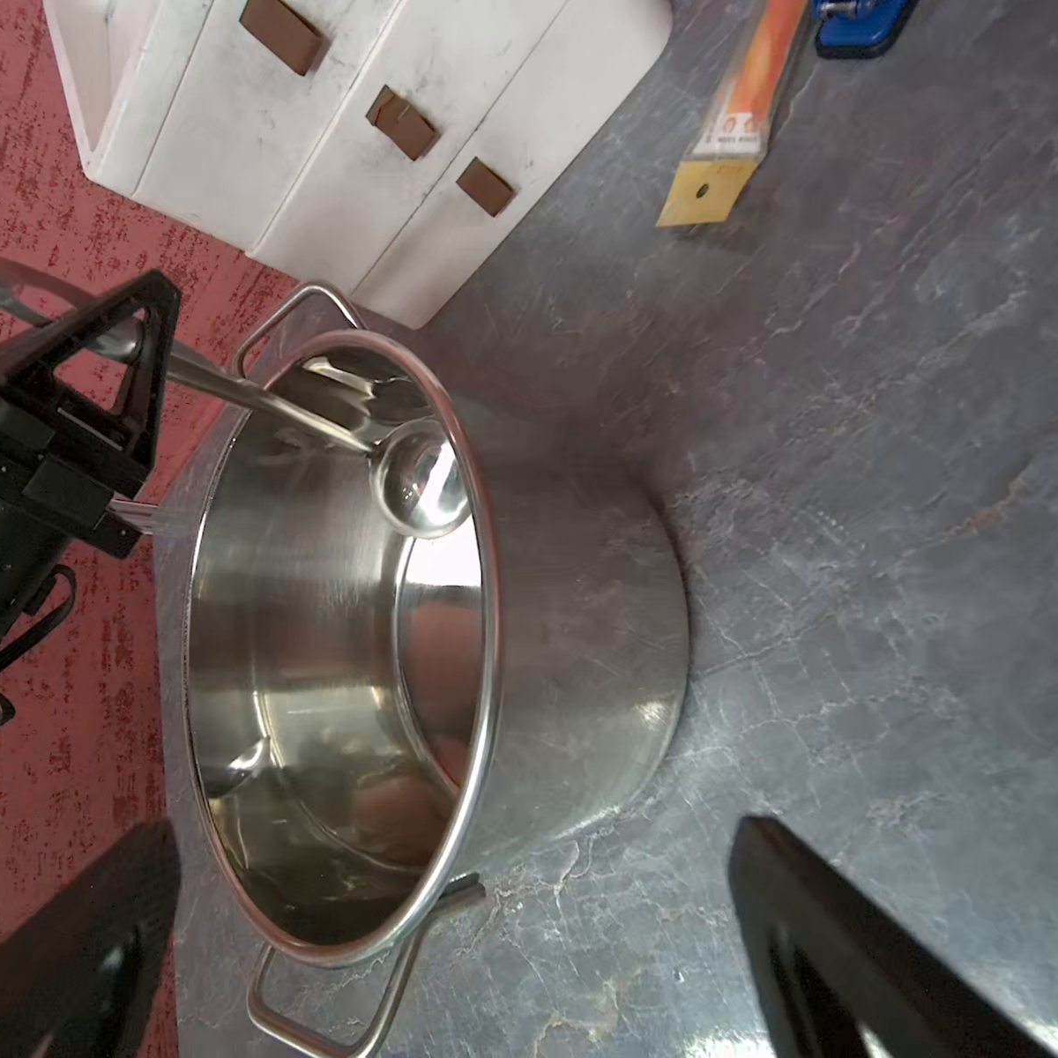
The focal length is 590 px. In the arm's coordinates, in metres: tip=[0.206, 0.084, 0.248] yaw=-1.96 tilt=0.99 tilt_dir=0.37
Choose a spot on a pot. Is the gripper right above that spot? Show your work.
Pot: pixel (435, 696)
Going straight down, the gripper lands at: (851, 726)
Offset right in the picture ≈ -0.247 m
Offset up in the picture ≈ -0.002 m
Picture right, in the arm's axes = (cos(yaw), sin(yaw)) = (cos(-1.96), sin(-1.96)) = (-0.379, -0.925)
Picture up, in the arm's axes = (-sin(yaw), cos(yaw)) = (0.925, -0.379)
Move = offset right × picture right + offset up × picture up = -0.247 × (-0.379, -0.925) + (-0.002) × (0.925, -0.379) = (0.092, 0.229) m
New position = tip + move = (0.206, 0.084) + (0.092, 0.229) = (0.298, 0.313) m
Length of the move = √(0.092² + 0.229²) = 0.247 m
Lined up (within 0.02 m)? 0.247 ≥ 0.02, so no
